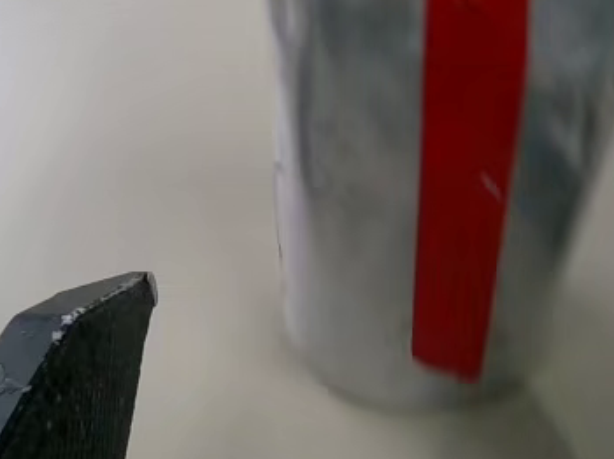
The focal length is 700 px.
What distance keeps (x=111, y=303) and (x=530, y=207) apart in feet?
0.178

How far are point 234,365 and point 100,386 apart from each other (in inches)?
1.94

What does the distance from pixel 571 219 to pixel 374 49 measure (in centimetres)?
3.7

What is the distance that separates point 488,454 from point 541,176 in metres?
0.049

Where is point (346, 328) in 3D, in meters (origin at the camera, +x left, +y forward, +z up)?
(-0.006, 0.107, -0.015)

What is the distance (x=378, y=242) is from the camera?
91mm

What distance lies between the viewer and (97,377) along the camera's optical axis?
7.6 cm

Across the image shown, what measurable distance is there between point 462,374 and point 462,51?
0.050 m

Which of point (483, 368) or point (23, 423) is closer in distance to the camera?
point (23, 423)

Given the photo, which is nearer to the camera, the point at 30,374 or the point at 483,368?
the point at 30,374

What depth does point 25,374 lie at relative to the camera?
6.7cm

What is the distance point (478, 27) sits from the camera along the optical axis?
0.243 feet

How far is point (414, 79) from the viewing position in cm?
7.8

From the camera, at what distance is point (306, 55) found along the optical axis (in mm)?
83

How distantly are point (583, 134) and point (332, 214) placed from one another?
0.034m

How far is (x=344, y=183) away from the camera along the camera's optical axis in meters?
0.093

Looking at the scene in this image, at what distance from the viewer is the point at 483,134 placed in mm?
79

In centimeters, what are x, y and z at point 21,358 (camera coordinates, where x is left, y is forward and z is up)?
(2.9, 7.0, -1.3)

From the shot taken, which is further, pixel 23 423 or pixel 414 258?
pixel 414 258

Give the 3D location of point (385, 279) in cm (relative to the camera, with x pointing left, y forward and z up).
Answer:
(-1.1, 9.5, -0.7)

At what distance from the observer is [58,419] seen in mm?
67
